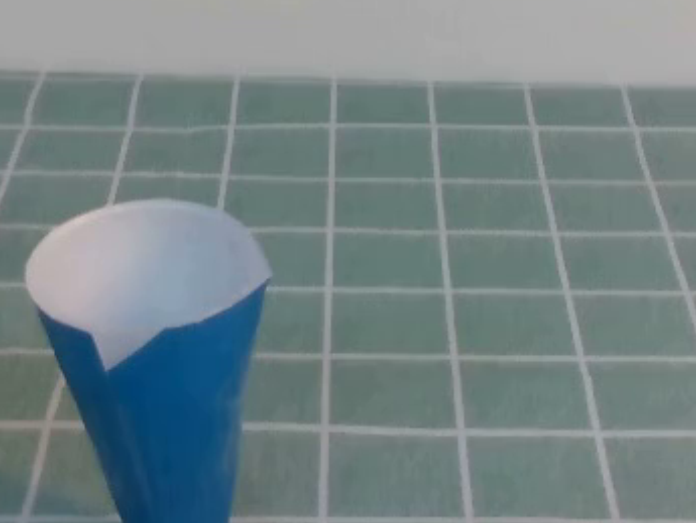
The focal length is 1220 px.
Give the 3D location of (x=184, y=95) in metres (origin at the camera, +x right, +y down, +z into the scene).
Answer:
(-0.075, -0.076, 0.563)

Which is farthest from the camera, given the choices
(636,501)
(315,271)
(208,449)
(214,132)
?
(214,132)

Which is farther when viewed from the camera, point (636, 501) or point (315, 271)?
point (315, 271)

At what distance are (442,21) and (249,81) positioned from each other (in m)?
0.094

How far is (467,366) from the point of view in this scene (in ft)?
1.411

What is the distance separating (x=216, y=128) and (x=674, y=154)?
202 mm

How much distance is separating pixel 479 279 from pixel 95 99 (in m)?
0.205

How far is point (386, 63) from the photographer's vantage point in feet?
1.907

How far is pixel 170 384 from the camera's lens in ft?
0.919

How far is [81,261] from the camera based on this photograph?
30.2 centimetres

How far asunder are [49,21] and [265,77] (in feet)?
0.332

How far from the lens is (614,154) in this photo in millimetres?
537

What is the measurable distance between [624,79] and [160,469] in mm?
364

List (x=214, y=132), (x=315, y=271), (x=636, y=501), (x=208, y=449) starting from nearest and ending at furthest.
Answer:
(x=208, y=449) < (x=636, y=501) < (x=315, y=271) < (x=214, y=132)

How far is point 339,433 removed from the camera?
403 millimetres

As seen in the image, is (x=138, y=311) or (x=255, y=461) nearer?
(x=138, y=311)

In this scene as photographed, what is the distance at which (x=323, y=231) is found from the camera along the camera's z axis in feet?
1.600

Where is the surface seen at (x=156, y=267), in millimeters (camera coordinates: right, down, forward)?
(-49, 2, 310)

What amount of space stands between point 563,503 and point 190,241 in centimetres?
15.5

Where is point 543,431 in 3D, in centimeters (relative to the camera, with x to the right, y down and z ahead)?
(6.6, 5.7, 40.7)

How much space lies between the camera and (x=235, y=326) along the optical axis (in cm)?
28.2

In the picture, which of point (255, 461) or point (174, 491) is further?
point (255, 461)

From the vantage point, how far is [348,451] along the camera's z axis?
39.7 cm
